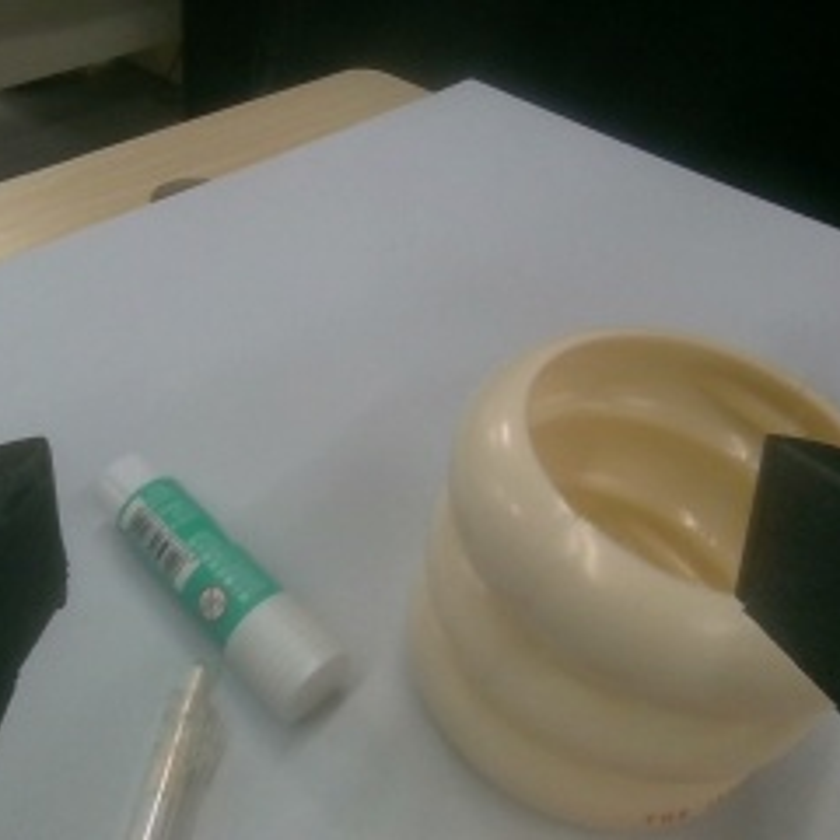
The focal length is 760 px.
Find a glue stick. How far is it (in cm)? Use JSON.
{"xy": [281, 652], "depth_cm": 20.5}
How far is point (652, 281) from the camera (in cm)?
39.2
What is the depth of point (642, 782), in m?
0.17
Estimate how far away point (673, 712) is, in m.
0.15
